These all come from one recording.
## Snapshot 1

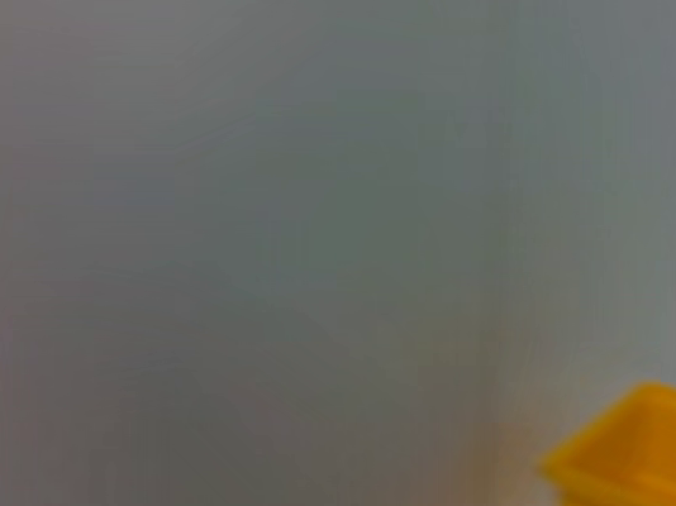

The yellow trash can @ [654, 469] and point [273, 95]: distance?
about 350 mm

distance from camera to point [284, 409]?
about 326 mm

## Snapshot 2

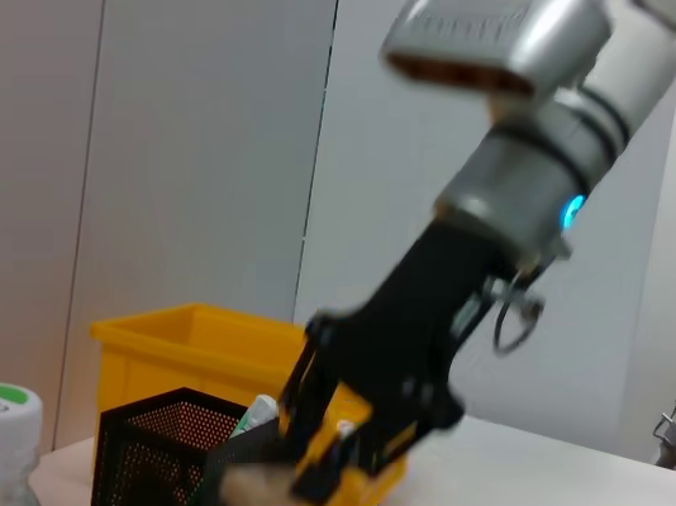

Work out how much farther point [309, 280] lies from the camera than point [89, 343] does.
about 345 mm

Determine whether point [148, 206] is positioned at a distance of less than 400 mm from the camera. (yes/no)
no

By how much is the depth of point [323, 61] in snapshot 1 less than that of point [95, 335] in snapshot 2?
248 mm

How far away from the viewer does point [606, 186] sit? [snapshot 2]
about 858 mm

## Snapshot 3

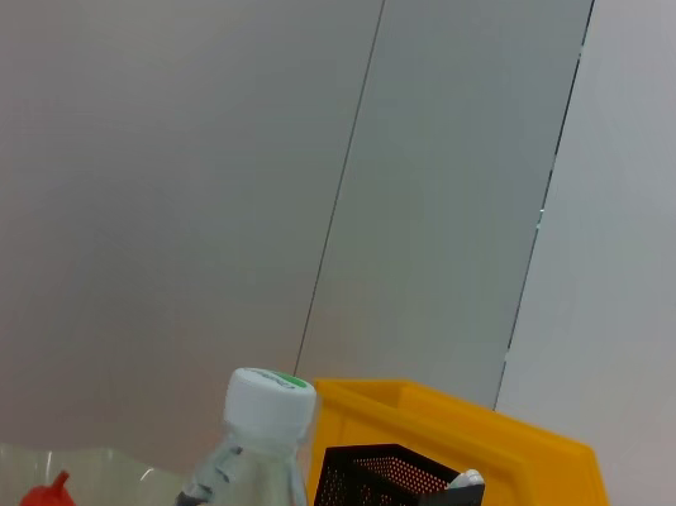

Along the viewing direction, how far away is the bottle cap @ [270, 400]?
about 263 mm

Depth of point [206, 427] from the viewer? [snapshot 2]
about 467 mm

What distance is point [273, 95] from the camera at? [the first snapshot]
about 288 mm

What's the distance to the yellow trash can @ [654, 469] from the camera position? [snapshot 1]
about 482 mm

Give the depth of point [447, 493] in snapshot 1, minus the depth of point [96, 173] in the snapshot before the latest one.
-177 mm

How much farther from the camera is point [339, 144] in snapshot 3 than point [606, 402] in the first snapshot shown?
97 mm

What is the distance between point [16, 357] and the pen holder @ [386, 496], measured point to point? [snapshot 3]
about 244 mm

